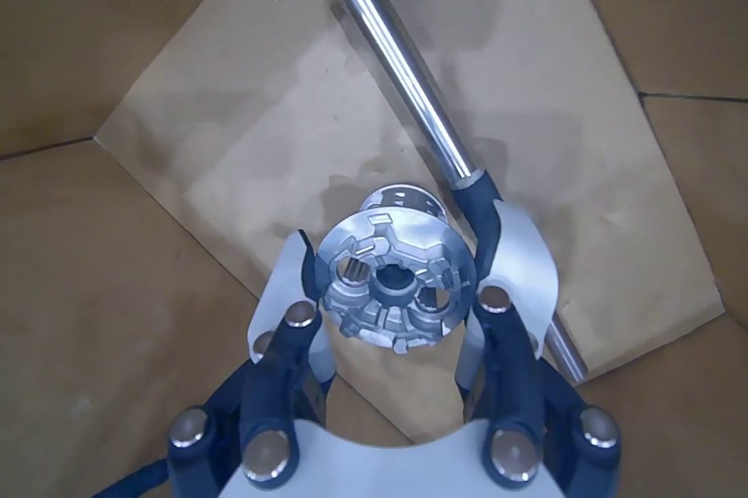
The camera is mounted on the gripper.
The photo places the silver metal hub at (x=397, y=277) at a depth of 12.3 cm.
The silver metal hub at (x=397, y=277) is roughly 5.4 cm across.
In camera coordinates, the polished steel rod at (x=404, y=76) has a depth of 13.1 cm.
